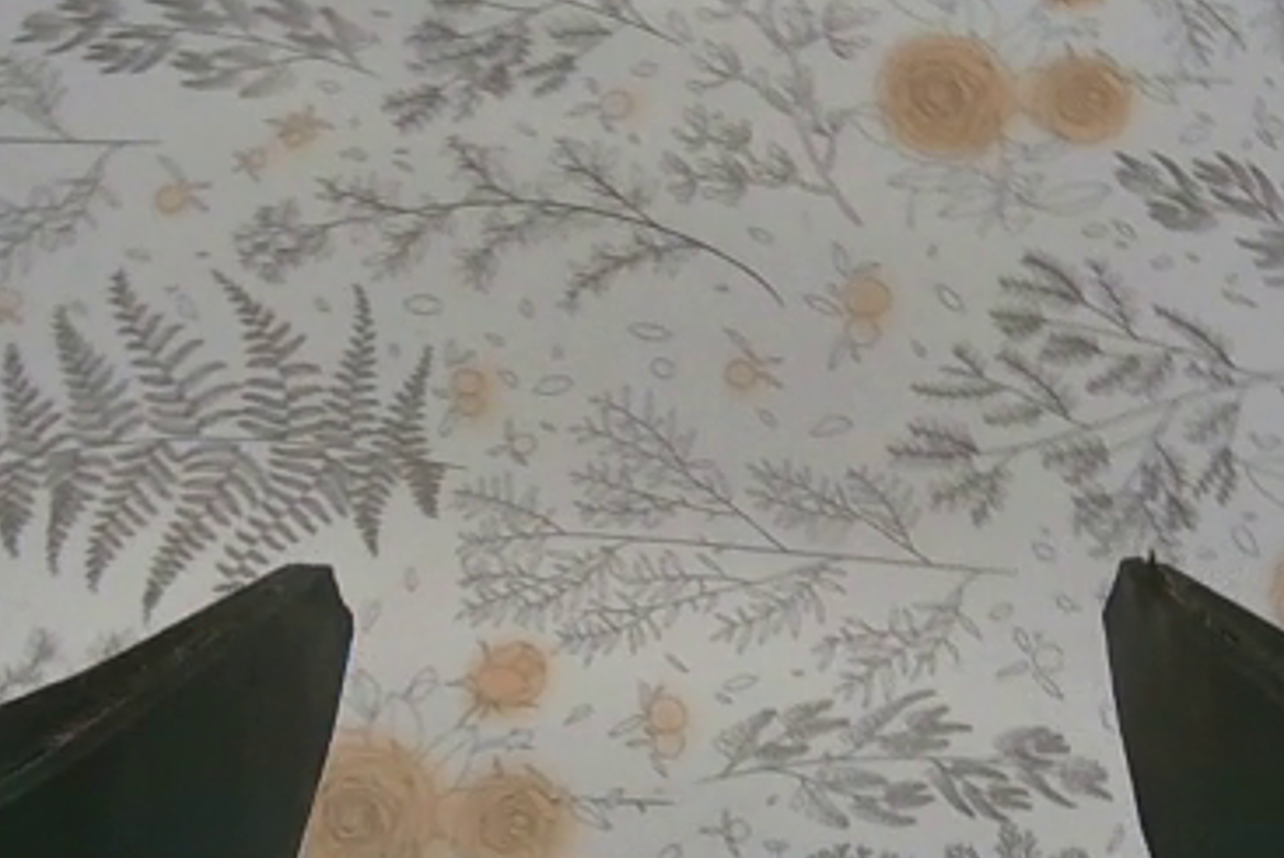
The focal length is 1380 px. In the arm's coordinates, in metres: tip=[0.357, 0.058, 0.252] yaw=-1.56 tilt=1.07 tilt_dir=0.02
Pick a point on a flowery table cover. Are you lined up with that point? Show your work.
Flowery table cover: at (722, 271)
Where the gripper would land if lowered vertically: (754, 659)
Offset right in the picture ≈ -0.010 m
Offset up in the picture ≈ 0.111 m
Picture right, in the arm's axes = (cos(yaw), sin(yaw)) = (cos(-1.56), sin(-1.56)) = (0.011, -1.000)
Picture up, in the arm's axes = (-sin(yaw), cos(yaw)) = (1.000, 0.011)
Move = offset right × picture right + offset up × picture up = -0.010 × (0.011, -1.000) + 0.111 × (1.000, 0.011) = (0.111, 0.011) m
Target = tip + move = (0.357, 0.058) + (0.111, 0.011) = (0.468, 0.069) m
Length of the move = √(0.111² + 0.011²) = 0.112 m
Lined up (within 0.02 m)? 0.112 ≥ 0.02, so no
